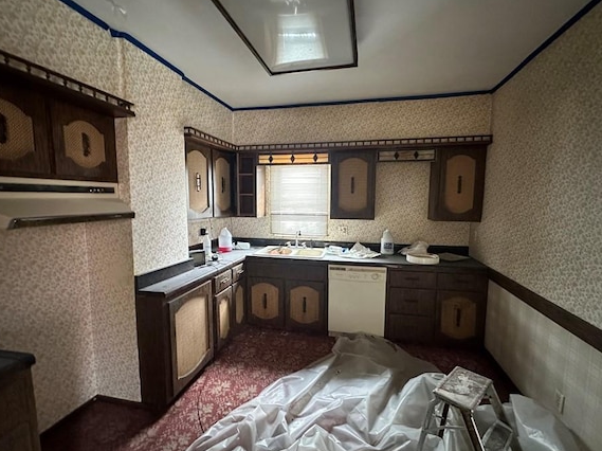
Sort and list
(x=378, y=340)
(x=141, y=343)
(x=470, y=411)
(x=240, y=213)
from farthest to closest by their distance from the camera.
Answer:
1. (x=240, y=213)
2. (x=378, y=340)
3. (x=141, y=343)
4. (x=470, y=411)

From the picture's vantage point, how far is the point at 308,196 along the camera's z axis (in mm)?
3325

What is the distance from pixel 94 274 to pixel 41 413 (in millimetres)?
797

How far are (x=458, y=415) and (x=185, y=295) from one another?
1.81 meters

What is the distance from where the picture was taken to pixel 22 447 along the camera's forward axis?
1.03 m

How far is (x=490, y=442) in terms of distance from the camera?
55.2 inches

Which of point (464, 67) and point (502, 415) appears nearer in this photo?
point (502, 415)

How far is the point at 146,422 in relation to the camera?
175cm

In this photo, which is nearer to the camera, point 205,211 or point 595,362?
point 595,362

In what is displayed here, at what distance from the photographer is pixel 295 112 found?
318 centimetres

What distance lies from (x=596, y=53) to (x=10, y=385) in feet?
9.55

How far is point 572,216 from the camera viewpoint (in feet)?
4.79

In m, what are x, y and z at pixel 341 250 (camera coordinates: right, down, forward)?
(0.47, 0.28, 3.08)

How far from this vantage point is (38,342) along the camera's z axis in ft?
4.97

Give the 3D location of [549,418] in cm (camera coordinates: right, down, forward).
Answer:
(122, 95, 129)

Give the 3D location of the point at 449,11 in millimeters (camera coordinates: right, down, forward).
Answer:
(836, -1206, 1496)

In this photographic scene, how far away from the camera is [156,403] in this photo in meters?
1.84

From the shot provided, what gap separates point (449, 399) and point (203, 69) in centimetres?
276

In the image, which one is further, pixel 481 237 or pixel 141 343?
pixel 481 237

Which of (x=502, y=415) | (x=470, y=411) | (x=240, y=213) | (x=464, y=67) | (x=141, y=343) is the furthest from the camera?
(x=240, y=213)

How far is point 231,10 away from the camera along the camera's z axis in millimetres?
1410

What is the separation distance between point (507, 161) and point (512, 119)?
0.34 metres

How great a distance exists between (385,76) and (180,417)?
3044 millimetres
